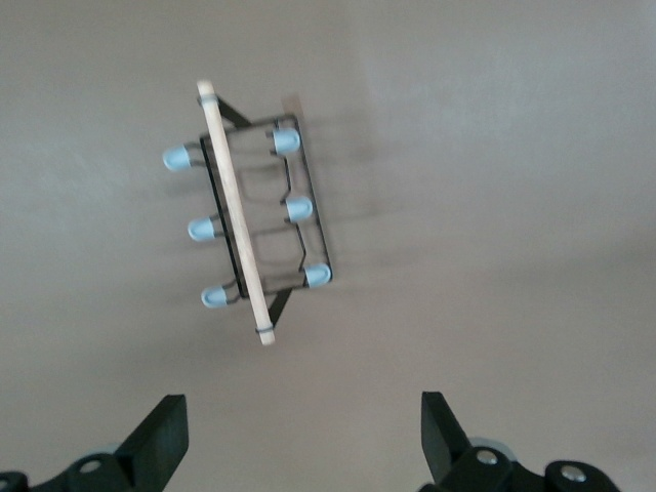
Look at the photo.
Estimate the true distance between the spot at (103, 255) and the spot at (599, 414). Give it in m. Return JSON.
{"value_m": 0.757}
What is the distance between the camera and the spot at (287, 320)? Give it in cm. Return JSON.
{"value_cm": 56.6}
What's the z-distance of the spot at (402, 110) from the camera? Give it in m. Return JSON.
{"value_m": 0.521}
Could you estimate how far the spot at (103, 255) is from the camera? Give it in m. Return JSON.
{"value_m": 0.554}
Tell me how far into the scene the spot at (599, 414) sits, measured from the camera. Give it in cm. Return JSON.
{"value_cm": 58.5}
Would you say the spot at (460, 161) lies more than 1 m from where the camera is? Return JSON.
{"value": false}
